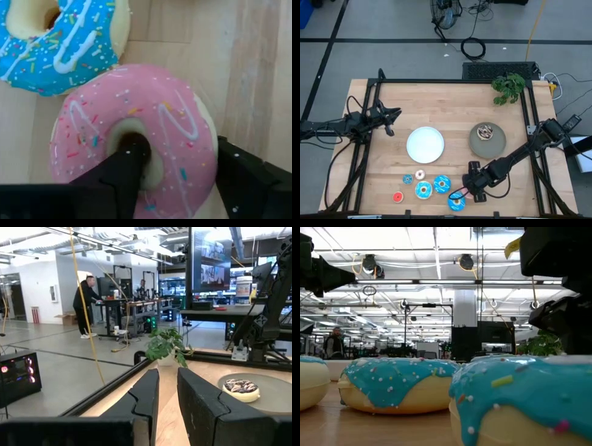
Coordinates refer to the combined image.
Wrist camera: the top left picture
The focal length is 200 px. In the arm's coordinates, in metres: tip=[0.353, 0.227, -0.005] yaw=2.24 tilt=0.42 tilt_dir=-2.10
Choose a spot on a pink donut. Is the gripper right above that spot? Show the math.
Pink donut: at (138, 137)
Going straight down, the gripper lands at: (176, 143)
Offset right in the picture ~ -0.016 m
Offset up in the picture ~ 0.006 m
Picture right, in the arm's axes = (cos(yaw), sin(yaw)) = (cos(2.24), sin(2.24)) = (-0.620, 0.784)
Picture up, in the arm's axes = (-sin(yaw), cos(yaw)) = (-0.784, -0.620)
Move = offset right * picture right + offset up * picture up = -0.016 * (-0.620, 0.784) + 0.006 * (-0.784, -0.620) = (0.005, -0.016) m
New position = tip + move = (0.353, 0.227) + (0.005, -0.016) = (0.358, 0.211) m
Distance to move = sqrt(0.005**2 + (-0.016)**2) = 0.017 m
Lined up (within 0.02 m)? 0.017 < 0.02, so yes
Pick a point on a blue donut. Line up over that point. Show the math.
Blue donut: at (53, 42)
Going straight down, the gripper lands at: (176, 143)
Offset right in the picture ~ -0.055 m
Offset up in the picture ~ 0.050 m
Picture right, in the arm's axes = (cos(yaw), sin(yaw)) = (cos(2.24), sin(2.24)) = (-0.620, 0.784)
Picture up, in the arm's axes = (-sin(yaw), cos(yaw)) = (-0.784, -0.620)
Move = offset right * picture right + offset up * picture up = -0.055 * (-0.620, 0.784) + 0.050 * (-0.784, -0.620) = (-0.005, -0.074) m
New position = tip + move = (0.353, 0.227) + (-0.005, -0.074) = (0.348, 0.153) m
Distance to move = sqrt((-0.005)**2 + (-0.074)**2) = 0.074 m
Lined up already (within 0.02 m)? 0.074 >= 0.02, so no
